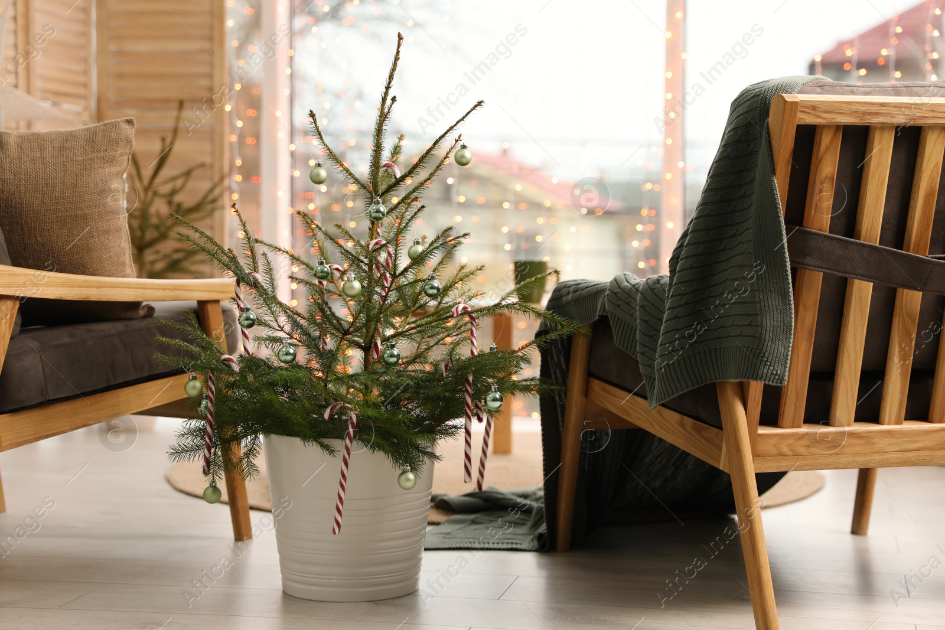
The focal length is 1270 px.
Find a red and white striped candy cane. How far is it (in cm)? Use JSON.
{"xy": [468, 391], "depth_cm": 188.9}
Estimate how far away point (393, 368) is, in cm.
191.1
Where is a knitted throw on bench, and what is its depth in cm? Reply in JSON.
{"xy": [711, 275], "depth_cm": 174.6}
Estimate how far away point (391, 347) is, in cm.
192.6
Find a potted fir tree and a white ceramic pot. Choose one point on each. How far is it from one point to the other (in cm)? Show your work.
Potted fir tree: at (352, 377), depth ≈ 186.0 cm
White ceramic pot: at (365, 524), depth ≈ 189.0 cm
Offset in the image plane ≈ 22.2 cm
Depth offset = 189.0 - 186.0 = 3.0 cm
Total distance = √(offset in the image plane² + depth offset²) = √(22.2² + 3.0²) = 22.4 cm
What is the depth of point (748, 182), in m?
1.714
